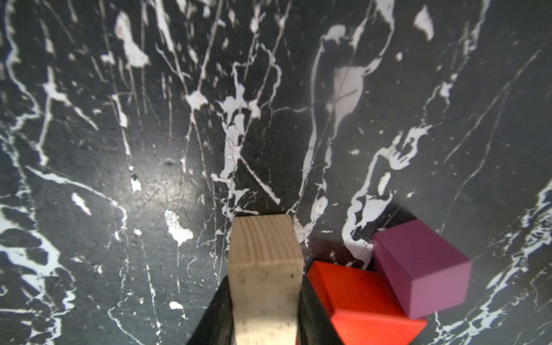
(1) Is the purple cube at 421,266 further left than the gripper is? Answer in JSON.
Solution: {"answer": false}
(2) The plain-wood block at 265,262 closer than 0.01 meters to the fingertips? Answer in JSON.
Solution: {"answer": false}
